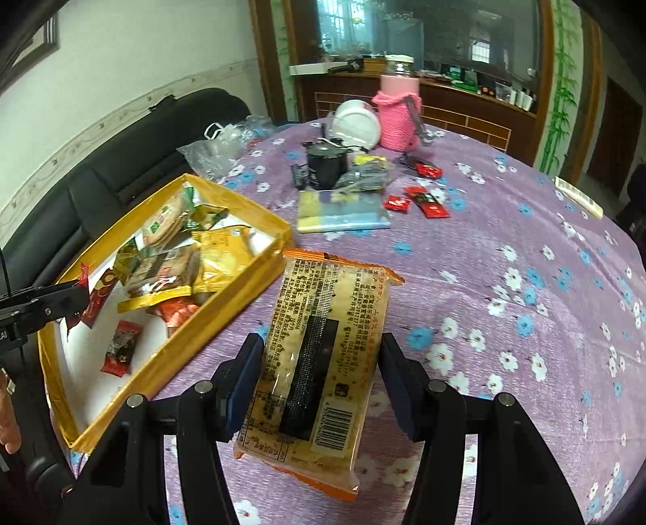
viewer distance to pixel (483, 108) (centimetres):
67.2
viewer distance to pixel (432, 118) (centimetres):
82.8
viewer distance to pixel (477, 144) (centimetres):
40.5
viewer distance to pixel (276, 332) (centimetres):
11.9
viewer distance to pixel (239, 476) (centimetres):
12.5
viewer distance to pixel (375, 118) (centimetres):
35.0
